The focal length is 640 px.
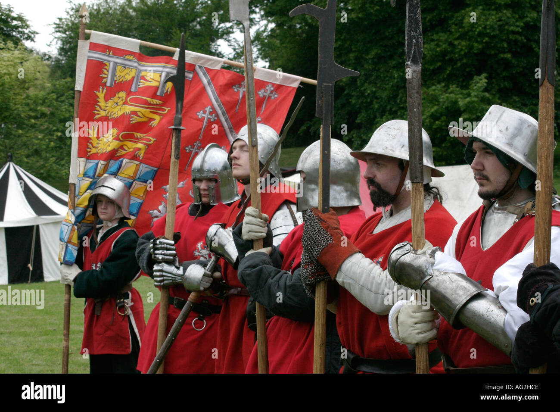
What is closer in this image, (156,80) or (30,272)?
(156,80)

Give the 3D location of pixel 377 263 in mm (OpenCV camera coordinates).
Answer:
(460, 273, 3039)

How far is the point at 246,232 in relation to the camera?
3742 millimetres

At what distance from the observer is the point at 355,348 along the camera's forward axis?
10.0 feet

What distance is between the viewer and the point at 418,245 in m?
2.63

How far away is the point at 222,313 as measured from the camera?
182 inches

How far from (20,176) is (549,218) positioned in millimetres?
15851

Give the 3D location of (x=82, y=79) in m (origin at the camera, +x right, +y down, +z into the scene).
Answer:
(-1.71, -1.09, 5.56)

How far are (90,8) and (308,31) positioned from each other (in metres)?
24.4

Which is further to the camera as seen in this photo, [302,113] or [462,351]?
[302,113]

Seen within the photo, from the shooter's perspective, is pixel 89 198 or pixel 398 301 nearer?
pixel 398 301

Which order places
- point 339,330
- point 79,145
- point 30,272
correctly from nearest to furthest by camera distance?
point 339,330, point 79,145, point 30,272

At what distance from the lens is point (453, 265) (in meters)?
2.55

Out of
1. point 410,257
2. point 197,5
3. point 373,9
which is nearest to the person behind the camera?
point 410,257

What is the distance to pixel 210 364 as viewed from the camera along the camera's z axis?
15.6ft

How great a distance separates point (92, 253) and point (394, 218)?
128 inches

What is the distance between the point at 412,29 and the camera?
2627 mm

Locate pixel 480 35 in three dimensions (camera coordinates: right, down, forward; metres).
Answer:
(5.14, -4.36, 16.48)

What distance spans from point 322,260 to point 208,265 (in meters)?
1.63

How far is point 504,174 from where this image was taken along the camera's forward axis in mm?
2793

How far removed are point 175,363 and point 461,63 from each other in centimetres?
1407

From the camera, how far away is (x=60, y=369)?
24.4 feet

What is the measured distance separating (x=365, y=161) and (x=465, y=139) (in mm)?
539
